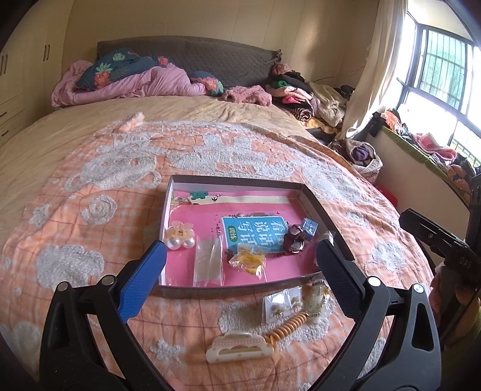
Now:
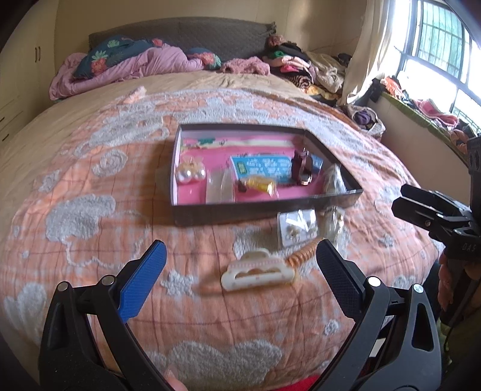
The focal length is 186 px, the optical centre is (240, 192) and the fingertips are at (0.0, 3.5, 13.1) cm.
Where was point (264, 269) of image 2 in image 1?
[246, 346]
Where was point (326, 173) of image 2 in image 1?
[318, 242]
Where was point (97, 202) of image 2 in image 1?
[86, 257]
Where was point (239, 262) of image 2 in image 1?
[223, 340]
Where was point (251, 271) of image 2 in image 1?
[234, 348]
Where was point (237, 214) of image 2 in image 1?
[223, 293]
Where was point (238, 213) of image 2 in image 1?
[224, 292]
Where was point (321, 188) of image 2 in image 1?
[312, 255]
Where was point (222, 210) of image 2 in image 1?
[209, 290]
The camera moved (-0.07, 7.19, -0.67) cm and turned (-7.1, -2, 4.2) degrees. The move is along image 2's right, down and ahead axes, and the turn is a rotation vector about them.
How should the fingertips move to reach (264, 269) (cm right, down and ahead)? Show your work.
Match in image 1: (246, 346)
Lens distortion: too large to triangulate
Depth by eye ~ 17.9 cm
Right of the camera ~ 2.5 cm
Down from the camera ~ 7.9 cm
From the fingertips = (right, down, depth) - fingertips = (2.5, 7.9, 17.9) - (0.0, 3.5, 13.1) = (2.5, 4.4, 4.8) cm
Between the fingers? no
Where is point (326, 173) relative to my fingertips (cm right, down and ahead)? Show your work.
Match in image 1: (318, 242)
Lens distortion: too large to triangulate
Depth by eye ~ 30.6 cm
Right of the camera ~ 15.4 cm
Down from the camera ~ -3.2 cm
From the fingertips = (right, down, depth) - fingertips = (15.4, -3.2, 30.6) - (0.0, 3.5, 13.1) = (15.4, -6.7, 17.5) cm
Between the fingers? no
